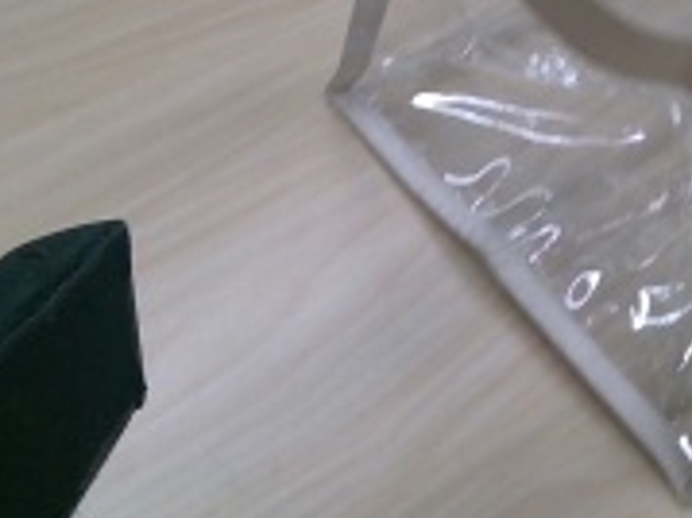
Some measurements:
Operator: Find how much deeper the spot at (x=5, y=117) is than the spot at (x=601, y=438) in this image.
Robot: 72 mm.
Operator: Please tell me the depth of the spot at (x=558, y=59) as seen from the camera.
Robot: I'd say 346 mm.
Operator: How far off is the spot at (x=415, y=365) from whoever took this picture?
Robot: Depth: 278 mm.
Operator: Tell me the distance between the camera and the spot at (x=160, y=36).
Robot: It's roughly 356 mm from the lens.
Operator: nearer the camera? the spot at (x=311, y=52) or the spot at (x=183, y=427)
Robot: the spot at (x=183, y=427)
